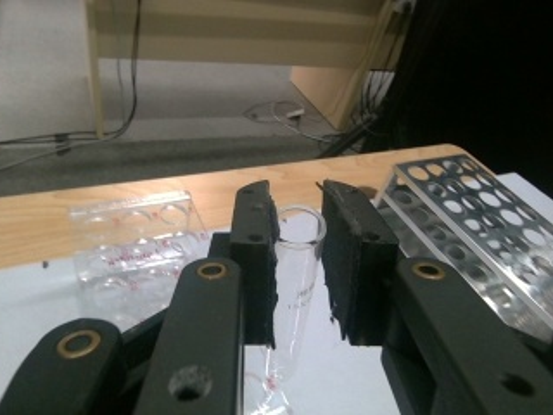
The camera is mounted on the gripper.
The point at (151, 66) further away than the point at (403, 175)? Yep
What's the depth to the point at (412, 82)? 4.5 ft
Need the farther of the point at (391, 303) and the point at (467, 244) from the camera. The point at (467, 244)
